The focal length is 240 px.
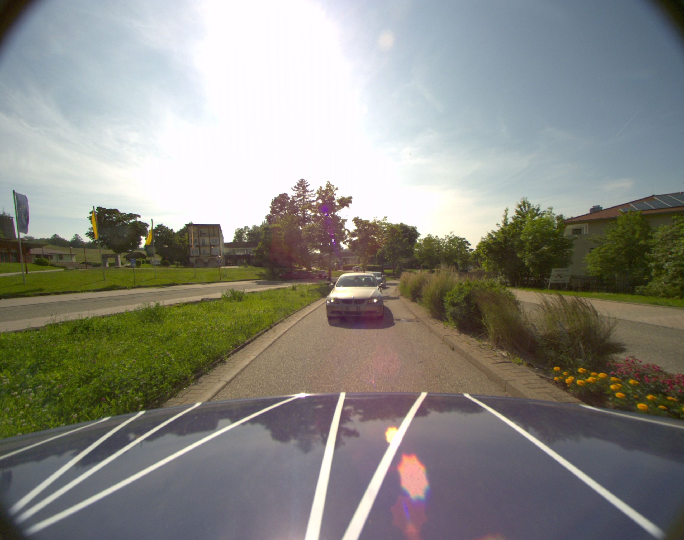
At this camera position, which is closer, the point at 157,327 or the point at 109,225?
the point at 157,327

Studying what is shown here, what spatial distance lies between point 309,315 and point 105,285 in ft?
82.6

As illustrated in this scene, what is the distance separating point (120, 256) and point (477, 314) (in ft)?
272

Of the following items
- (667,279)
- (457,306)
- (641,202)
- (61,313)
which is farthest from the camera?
(641,202)

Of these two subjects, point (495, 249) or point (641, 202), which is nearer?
point (495, 249)

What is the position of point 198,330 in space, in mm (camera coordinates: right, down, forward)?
(-3478, 1379, 5772)

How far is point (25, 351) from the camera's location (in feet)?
12.5

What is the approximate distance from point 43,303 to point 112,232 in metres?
75.2

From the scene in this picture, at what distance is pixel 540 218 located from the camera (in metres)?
17.4

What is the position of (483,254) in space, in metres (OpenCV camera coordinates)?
(11.10, -1.42, 19.01)

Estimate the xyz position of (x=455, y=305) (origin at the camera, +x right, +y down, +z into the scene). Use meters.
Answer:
(2.53, 0.74, 5.40)

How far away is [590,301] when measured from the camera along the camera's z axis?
993 centimetres

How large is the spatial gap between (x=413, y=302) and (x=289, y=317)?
17.0 ft

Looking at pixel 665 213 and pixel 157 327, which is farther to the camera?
pixel 665 213

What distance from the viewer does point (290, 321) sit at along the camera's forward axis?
7568 mm

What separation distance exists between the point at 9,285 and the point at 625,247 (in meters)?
50.3

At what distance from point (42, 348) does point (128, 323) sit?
5.43 feet

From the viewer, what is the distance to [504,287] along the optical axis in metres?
16.8

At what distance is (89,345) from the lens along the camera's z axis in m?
4.24

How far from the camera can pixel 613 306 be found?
8.88m

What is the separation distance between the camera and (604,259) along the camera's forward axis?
2268 centimetres

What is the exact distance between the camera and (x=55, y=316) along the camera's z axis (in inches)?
390

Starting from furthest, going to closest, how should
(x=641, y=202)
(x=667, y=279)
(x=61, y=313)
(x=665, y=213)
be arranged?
(x=641, y=202) → (x=665, y=213) → (x=61, y=313) → (x=667, y=279)
